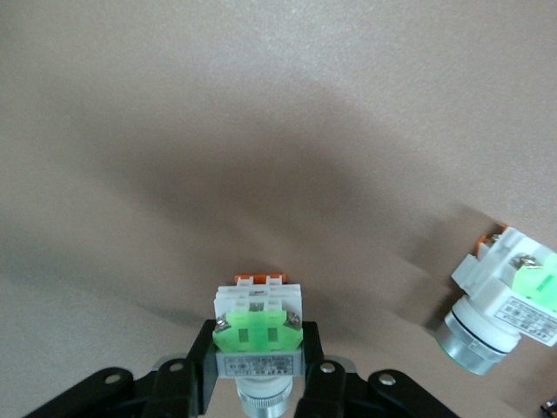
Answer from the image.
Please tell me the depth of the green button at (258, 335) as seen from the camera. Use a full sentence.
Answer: The distance from the camera to the green button at (258, 335) is 13.6 centimeters.
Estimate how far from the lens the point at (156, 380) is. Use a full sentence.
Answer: The depth of the point at (156, 380) is 11.0 centimeters.
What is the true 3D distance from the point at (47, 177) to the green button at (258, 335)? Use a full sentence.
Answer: The estimated distance from the green button at (258, 335) to the point at (47, 177) is 11.0 centimeters.
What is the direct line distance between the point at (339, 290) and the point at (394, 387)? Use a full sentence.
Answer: The Euclidean distance from the point at (339, 290) to the point at (394, 387) measures 6.0 centimeters.
